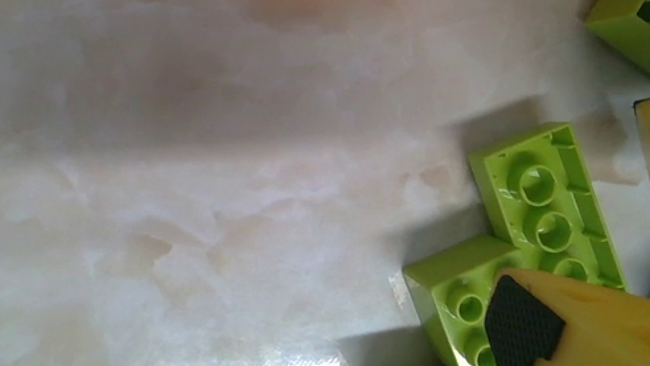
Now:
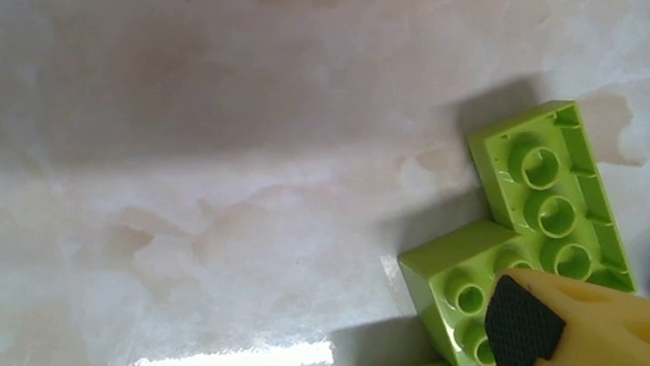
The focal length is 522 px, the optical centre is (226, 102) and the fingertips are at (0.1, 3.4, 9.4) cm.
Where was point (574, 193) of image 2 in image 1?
[570, 210]
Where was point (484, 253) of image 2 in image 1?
[484, 265]
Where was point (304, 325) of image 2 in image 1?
[313, 333]
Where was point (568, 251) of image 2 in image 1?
[566, 265]
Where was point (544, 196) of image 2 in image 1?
[542, 212]
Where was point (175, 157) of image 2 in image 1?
[192, 172]
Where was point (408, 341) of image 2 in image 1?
[412, 350]
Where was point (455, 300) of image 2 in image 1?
[456, 309]
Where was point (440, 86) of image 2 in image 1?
[443, 107]
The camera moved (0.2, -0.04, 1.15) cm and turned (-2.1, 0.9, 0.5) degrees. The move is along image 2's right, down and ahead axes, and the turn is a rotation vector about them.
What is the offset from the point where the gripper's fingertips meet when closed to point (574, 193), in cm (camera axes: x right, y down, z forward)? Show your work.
Same point in image 1: (570, 210)
Lens distortion: small
Corrected for the turn = (570, 210) rotated by (2.1, -0.9, -0.5) degrees = (557, 186)
Parallax in x = 557 - 574 = -17 px
Pixels from centre = 557 - 226 = 331 px
Depth = (focal length * move right - pixels from centre * move ahead) / parallax = (522 * 0.2 - 331 * 1.15) / (-17) = (104.4 - 380.65) / (-17) = -276.25 / (-17) = 16.2 cm
Right of the camera = (x - centre x) * depth / focal length = (574 - 226) * 16.2 / 522 = 10.8 cm
Down from the camera = (y - centre y) * depth / focal length = (193 - 102) * 16.2 / 522 = 2.8 cm
From the fingertips = (right, down, depth) - fingertips = (10.8, 2.8, 16.2) - (0.1, 3.4, 9.4) = (10.7, -0.6, 6.8) cm
Between the fingers? no
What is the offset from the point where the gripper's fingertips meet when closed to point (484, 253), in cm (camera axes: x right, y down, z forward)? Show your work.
Same point in image 1: (484, 265)
Lens distortion: small
Corrected for the turn = (484, 265) rotated by (2.1, -0.9, -0.5) degrees = (473, 241)
Parallax in y = 241 - 253 = -12 px
Pixels from centre = 241 - 102 = 139 px
Depth = (focal length * move down - pixels from centre * move ahead) / parallax = (522 * (-0.04) - 139 * 1.15) / (-12) = (-20.88 - 159.85) / (-12) = -180.73 / (-12) = 15.1 cm
Right of the camera = (x - centre x) * depth / focal length = (484 - 226) * 15.1 / 522 = 7.5 cm
Down from the camera = (y - centre y) * depth / focal length = (253 - 102) * 15.1 / 522 = 4.4 cm
From the fingertips = (right, down, depth) - fingertips = (7.5, 4.4, 15.1) - (0.1, 3.4, 9.4) = (7.4, 1.0, 5.7) cm
Between the fingers? no
